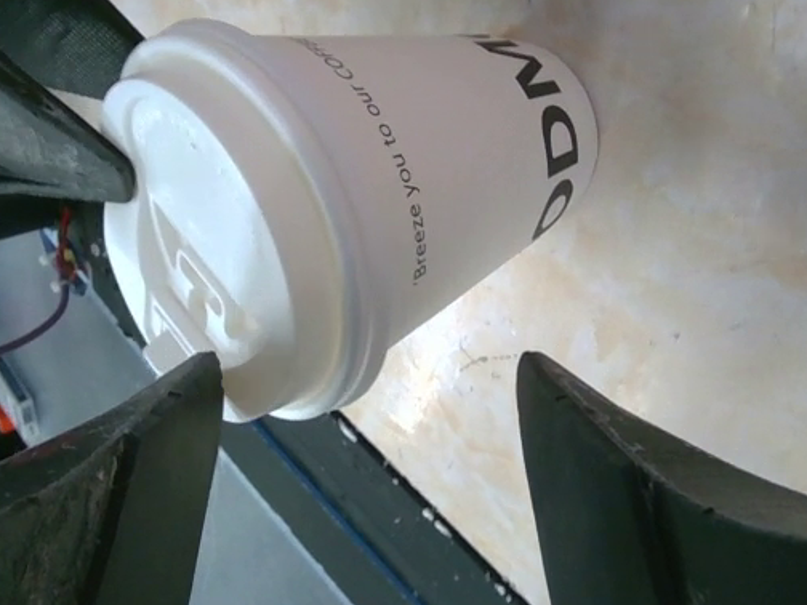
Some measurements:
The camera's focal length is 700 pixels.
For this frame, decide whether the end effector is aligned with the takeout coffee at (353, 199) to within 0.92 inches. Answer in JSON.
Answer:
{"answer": false}
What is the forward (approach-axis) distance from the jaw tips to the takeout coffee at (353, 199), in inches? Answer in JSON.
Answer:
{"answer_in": 0.5}
